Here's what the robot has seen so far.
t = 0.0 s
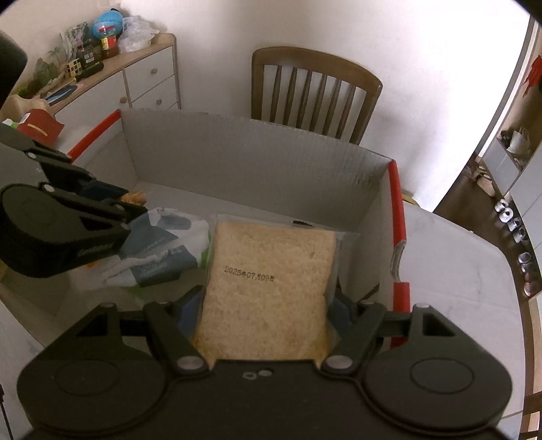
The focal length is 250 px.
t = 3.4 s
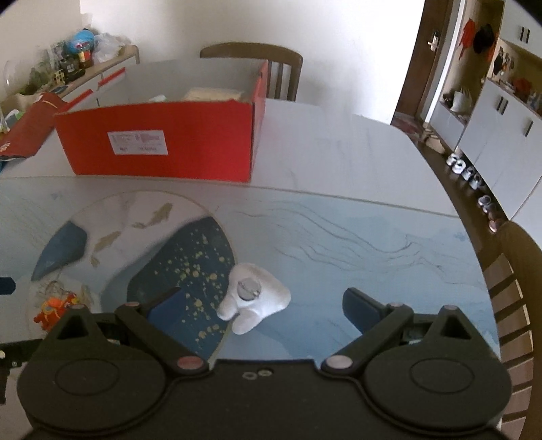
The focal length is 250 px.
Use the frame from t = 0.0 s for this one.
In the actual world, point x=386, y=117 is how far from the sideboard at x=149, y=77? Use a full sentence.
The Euclidean distance from point x=386, y=117 to the sideboard at x=149, y=77 measures 0.881 m.

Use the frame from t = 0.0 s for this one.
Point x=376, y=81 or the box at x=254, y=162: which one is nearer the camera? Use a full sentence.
Comparing point x=376, y=81 and the box at x=254, y=162, the smaller distance from the camera belongs to the box at x=254, y=162.

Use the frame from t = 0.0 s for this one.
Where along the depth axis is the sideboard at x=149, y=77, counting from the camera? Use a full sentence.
The z-distance from the camera to the sideboard at x=149, y=77 is 0.706 m.

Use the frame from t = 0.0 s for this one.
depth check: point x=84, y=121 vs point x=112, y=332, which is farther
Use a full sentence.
Between point x=84, y=121 and point x=112, y=332, the one lying at greater depth is point x=84, y=121.

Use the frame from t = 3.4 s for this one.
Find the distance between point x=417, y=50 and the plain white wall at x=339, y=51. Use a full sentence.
Measured in 3D, the distance from point x=417, y=50 to the plain white wall at x=339, y=51 is 1.988 m.

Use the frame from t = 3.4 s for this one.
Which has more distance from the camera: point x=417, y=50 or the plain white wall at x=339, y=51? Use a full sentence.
Of the plain white wall at x=339, y=51 and point x=417, y=50, the more remote from the camera is point x=417, y=50.

